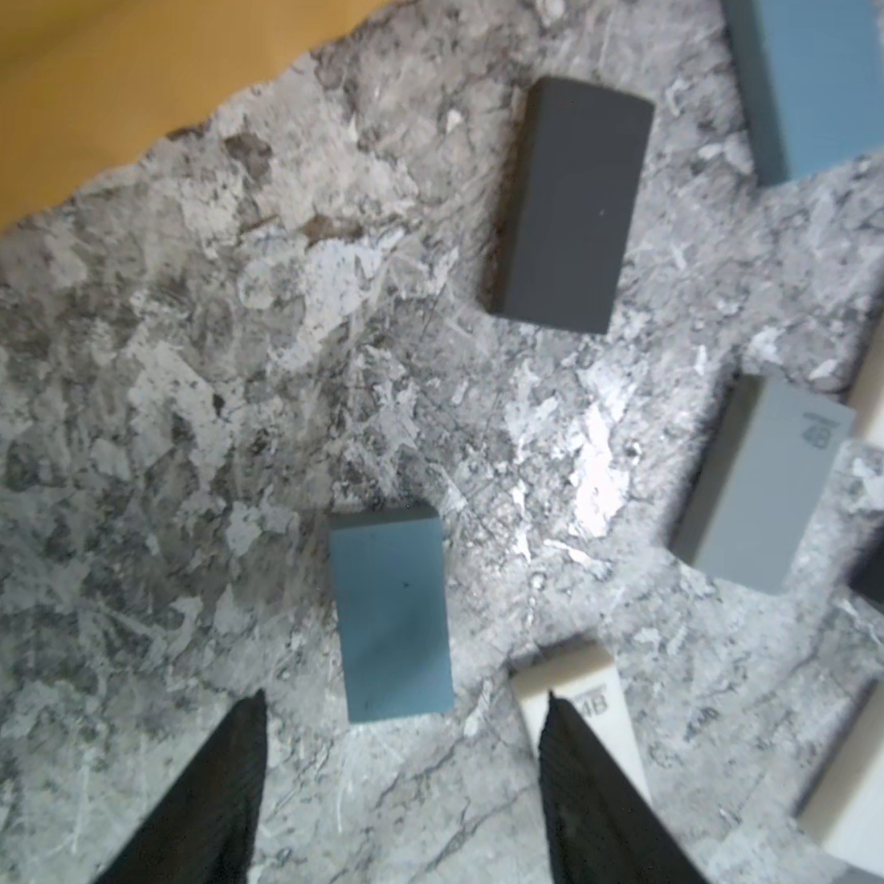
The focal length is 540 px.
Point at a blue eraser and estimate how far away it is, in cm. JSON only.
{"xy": [389, 612], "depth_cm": 11.8}
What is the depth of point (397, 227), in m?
0.113
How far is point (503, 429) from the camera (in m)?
0.123
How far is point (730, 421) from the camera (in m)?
0.125
